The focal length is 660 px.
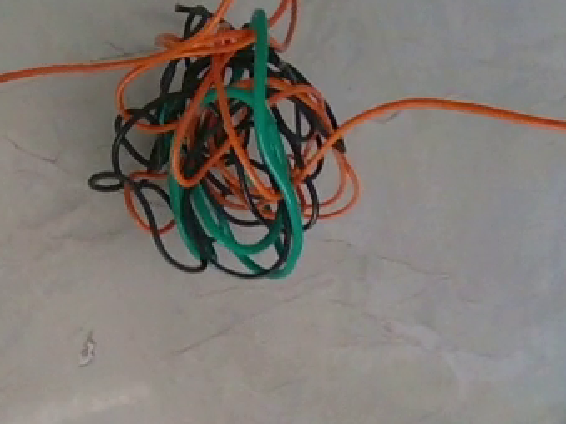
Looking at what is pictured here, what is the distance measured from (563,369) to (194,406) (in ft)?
0.897

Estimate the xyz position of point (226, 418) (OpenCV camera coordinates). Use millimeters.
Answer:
(-21, 76, 237)

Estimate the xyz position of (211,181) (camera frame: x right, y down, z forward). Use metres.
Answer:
(-0.021, -0.009, 0.189)

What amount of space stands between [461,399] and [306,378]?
0.116 metres

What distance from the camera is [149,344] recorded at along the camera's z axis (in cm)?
21.1

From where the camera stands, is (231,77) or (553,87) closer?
(231,77)

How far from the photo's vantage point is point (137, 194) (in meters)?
0.200

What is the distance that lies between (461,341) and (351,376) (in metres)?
0.079

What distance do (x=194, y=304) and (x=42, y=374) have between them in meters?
0.058

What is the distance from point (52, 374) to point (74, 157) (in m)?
0.066

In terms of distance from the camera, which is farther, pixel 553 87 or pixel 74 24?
pixel 553 87

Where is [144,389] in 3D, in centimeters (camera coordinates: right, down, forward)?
(-4.6, 5.9, 21.1)

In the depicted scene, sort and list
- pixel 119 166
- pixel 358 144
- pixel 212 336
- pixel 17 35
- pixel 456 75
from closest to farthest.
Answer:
1. pixel 17 35
2. pixel 119 166
3. pixel 212 336
4. pixel 358 144
5. pixel 456 75

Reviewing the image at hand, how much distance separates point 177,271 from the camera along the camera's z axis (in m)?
0.217

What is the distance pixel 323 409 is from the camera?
0.272 m

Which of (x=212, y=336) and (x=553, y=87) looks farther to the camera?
(x=553, y=87)

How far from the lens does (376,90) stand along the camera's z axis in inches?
10.78

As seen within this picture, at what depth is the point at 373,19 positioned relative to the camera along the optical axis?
268 mm

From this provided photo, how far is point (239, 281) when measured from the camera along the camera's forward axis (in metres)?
0.235

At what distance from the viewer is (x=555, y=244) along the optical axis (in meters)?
0.386

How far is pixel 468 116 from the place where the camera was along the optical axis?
0.317 meters

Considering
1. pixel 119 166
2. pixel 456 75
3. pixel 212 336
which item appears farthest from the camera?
pixel 456 75

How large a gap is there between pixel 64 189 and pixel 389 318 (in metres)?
0.163
